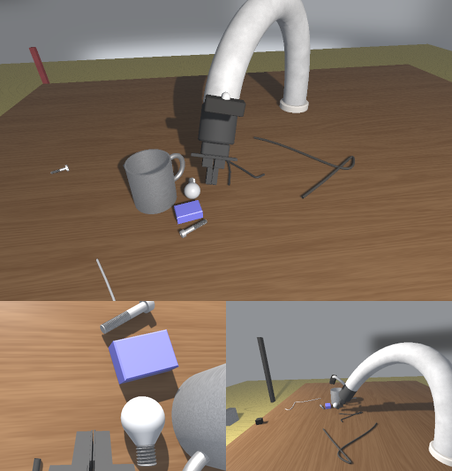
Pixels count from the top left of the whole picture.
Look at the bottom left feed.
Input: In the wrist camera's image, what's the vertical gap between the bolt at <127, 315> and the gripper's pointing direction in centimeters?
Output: Just 7.6 centimetres up.
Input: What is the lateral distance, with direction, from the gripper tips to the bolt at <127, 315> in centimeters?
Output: Roughly 2.7 centimetres right.
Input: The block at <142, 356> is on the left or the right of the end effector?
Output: The block at <142, 356>? right.
